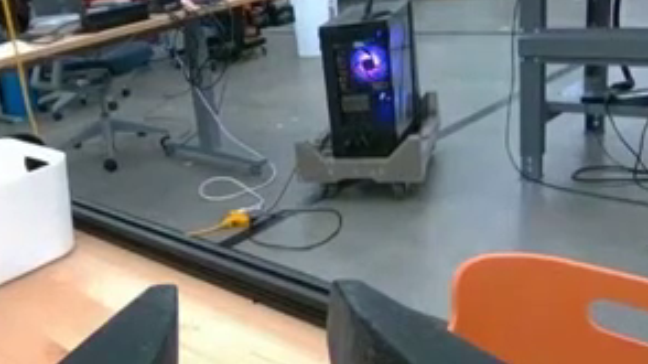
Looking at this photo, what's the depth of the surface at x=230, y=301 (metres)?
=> roughly 0.484 metres
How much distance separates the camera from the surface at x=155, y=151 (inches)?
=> roughly 144.7 inches
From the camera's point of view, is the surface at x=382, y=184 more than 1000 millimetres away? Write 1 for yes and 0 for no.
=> 1
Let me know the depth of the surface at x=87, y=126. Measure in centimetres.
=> roughly 403.5 centimetres
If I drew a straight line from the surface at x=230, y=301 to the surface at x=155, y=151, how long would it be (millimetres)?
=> roughly 3305 millimetres
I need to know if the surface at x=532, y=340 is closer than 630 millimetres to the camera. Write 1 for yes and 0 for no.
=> 1
